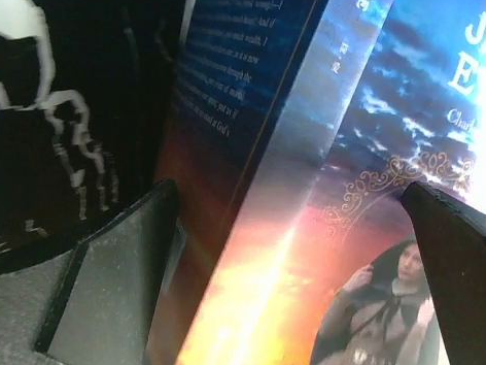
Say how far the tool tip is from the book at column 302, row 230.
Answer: Distance is 27 mm.
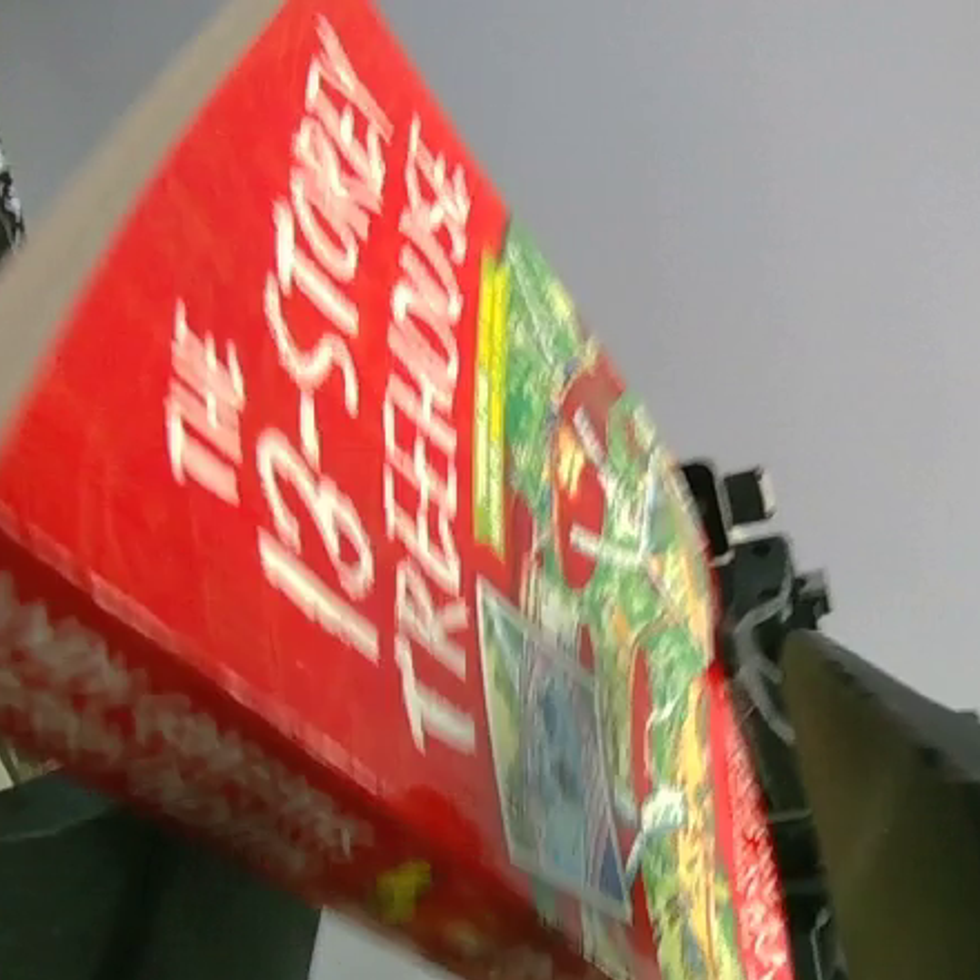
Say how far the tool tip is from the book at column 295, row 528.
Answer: Distance is 82 mm.
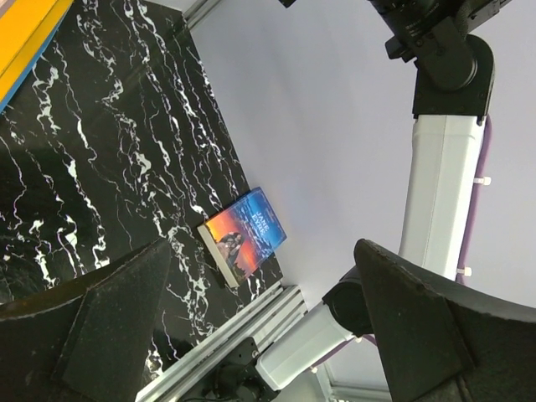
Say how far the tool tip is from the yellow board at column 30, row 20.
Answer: Distance is 260 mm.
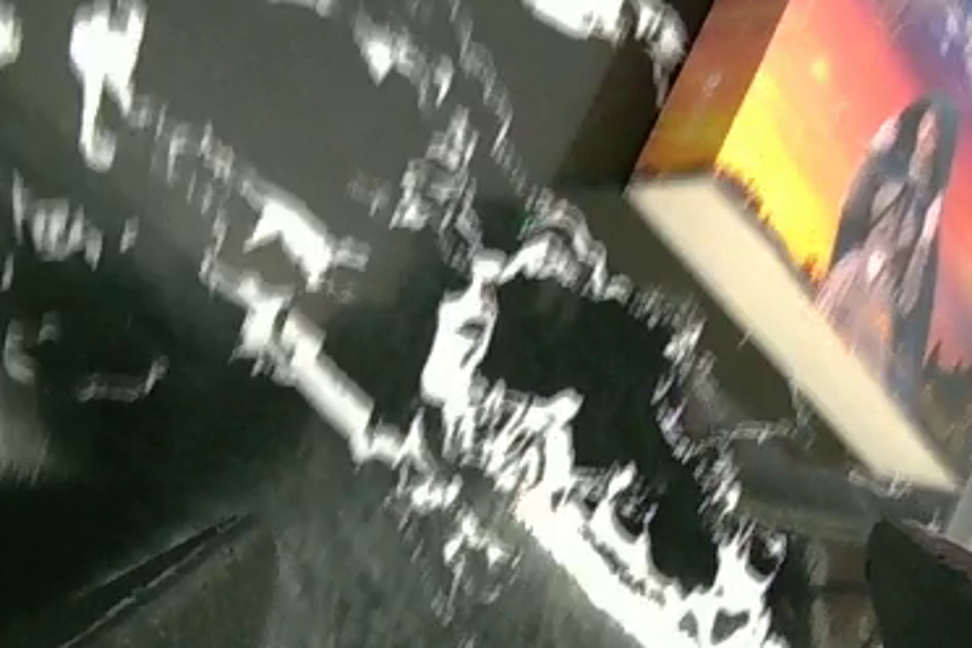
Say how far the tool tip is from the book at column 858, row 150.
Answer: Distance is 142 mm.
